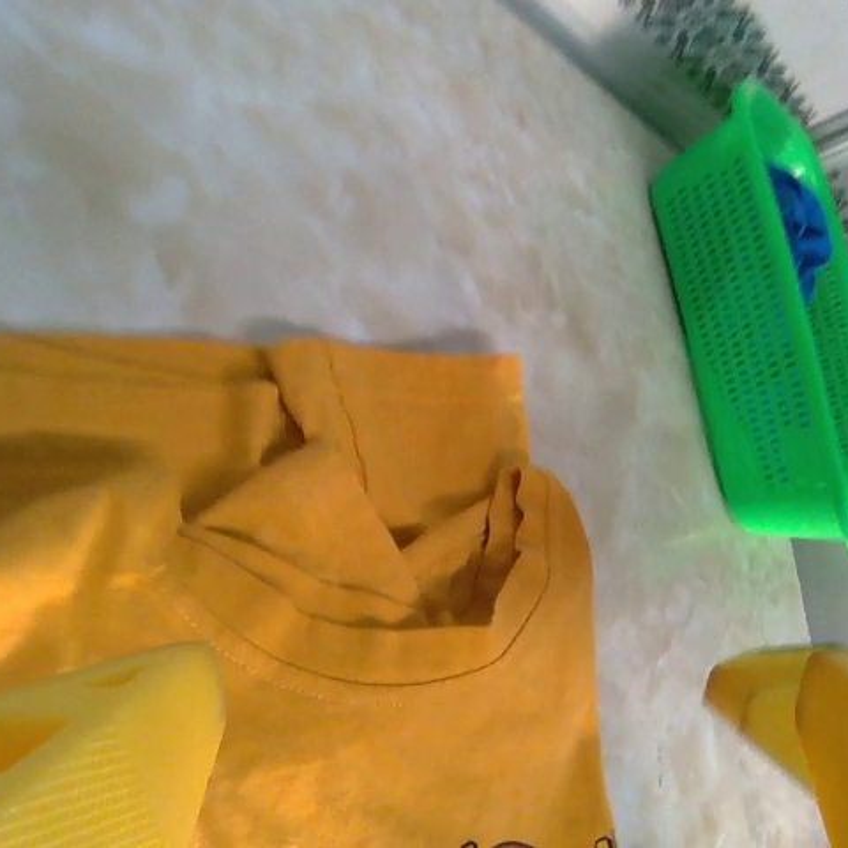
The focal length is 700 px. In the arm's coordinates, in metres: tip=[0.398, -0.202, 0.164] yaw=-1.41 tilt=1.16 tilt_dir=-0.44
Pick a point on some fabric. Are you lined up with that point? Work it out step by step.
Fabric: pixel (329, 511)
Spot straight below the gripper: (55, 699)
Offset right in the picture ~ 0.059 m
Offset up in the picture ~ 0.059 m
Picture right, in the arm's axes = (cos(yaw), sin(yaw)) = (cos(-1.41), sin(-1.41)) = (0.160, -0.987)
Picture up, in the arm's axes = (-sin(yaw), cos(yaw)) = (0.987, 0.160)
Move = offset right * picture right + offset up * picture up = 0.059 * (0.160, -0.987) + 0.059 * (0.987, 0.160) = (0.068, -0.049) m
New position = tip + move = (0.398, -0.202) + (0.068, -0.049) = (0.466, -0.251) m
Length of the move = sqrt(0.068**2 + (-0.049)**2) = 0.084 m
Lined up (within 0.02 m)? 0.084 >= 0.02, so no
